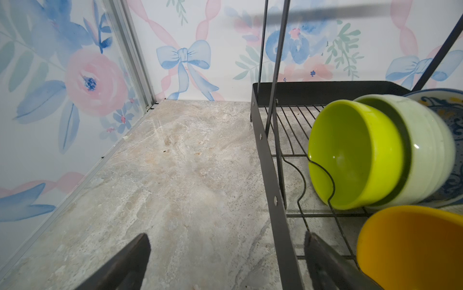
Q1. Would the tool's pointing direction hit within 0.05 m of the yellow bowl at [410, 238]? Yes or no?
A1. No.

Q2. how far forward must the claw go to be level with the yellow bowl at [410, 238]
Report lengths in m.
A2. 0.009

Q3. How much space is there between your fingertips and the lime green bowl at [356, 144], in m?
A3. 0.176

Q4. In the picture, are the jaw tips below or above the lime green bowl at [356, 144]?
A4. Below.

